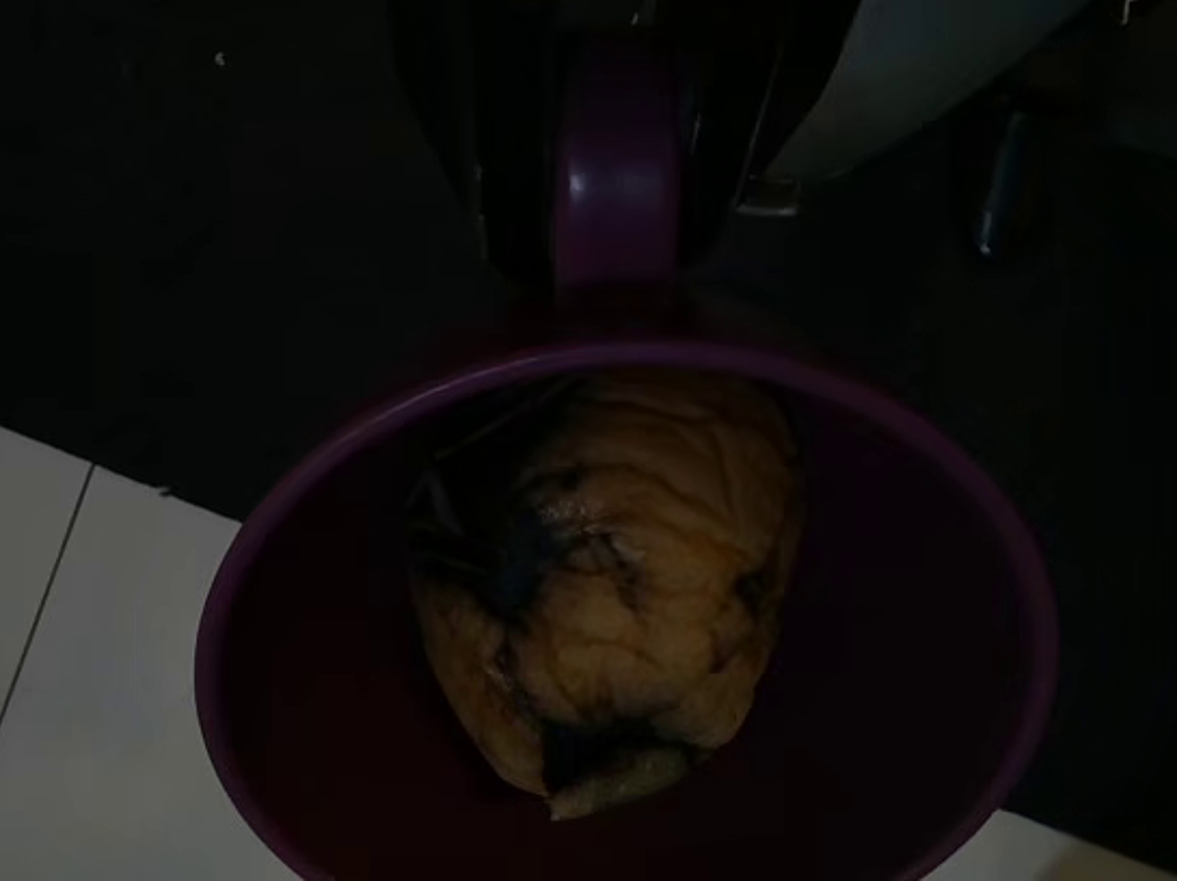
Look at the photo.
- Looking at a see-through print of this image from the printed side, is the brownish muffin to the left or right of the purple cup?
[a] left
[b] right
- a
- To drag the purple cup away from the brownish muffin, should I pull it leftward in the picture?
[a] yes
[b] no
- b
